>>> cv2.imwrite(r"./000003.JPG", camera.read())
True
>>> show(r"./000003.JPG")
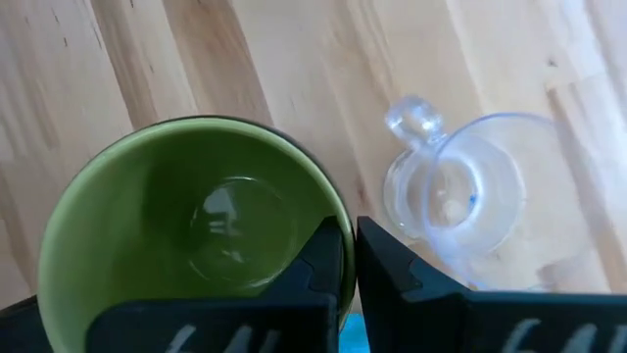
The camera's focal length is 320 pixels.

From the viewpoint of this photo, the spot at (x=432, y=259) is 213 mm away.
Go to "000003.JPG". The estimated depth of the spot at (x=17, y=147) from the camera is 209 mm.
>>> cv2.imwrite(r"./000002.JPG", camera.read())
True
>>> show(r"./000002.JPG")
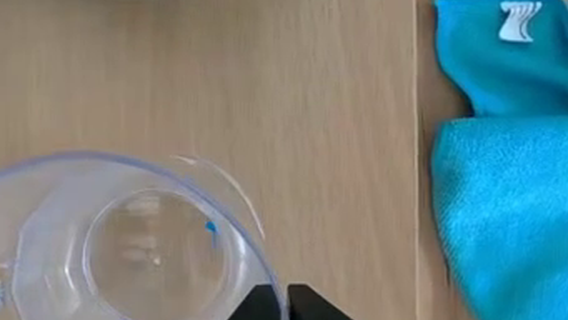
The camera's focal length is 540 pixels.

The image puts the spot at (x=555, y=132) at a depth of 305 mm.
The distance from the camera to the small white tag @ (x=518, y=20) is 325 mm.
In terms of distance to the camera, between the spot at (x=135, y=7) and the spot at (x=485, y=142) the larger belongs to the spot at (x=485, y=142).
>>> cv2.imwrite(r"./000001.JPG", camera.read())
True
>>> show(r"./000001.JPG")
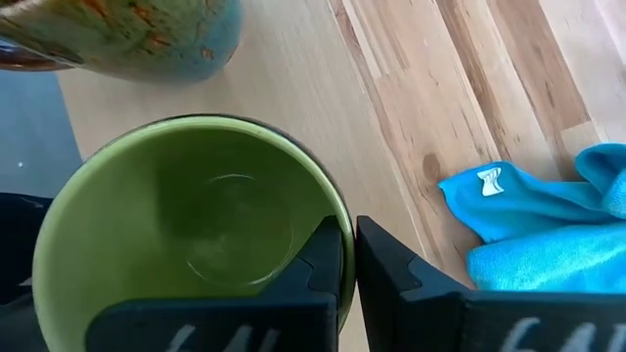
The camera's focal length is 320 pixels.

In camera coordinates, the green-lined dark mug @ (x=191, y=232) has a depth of 140 mm.
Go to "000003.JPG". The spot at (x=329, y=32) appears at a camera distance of 213 mm.
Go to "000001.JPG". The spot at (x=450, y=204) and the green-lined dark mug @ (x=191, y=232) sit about 257 mm from each other.
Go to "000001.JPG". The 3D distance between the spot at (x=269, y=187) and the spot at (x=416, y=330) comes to 97 mm.
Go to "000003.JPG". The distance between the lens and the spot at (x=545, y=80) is 215 mm.
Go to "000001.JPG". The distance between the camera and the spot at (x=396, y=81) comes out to 335 mm.
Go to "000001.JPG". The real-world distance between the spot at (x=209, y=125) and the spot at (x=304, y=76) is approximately 282 mm.
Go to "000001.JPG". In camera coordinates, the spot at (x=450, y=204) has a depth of 316 mm.
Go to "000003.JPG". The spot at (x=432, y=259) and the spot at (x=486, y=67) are 135 mm apart.
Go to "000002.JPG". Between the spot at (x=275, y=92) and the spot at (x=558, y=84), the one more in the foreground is the spot at (x=275, y=92).
